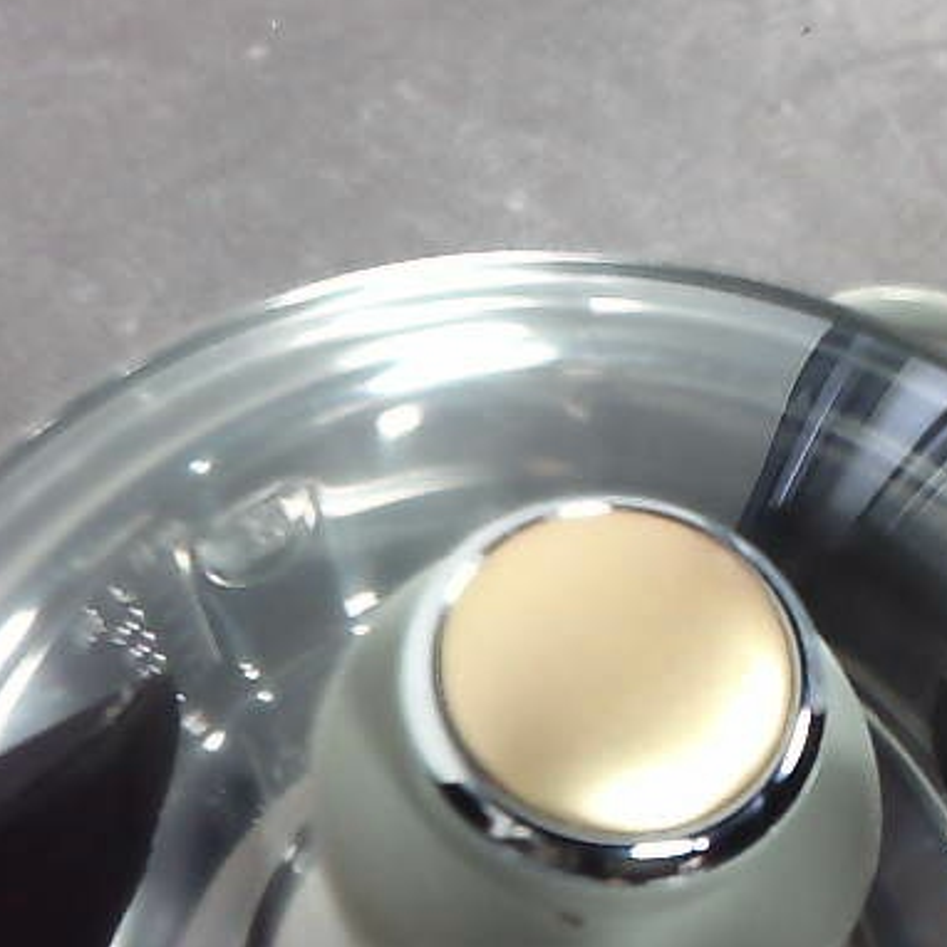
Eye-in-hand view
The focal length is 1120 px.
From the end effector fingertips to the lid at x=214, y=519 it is 0.110 meters.
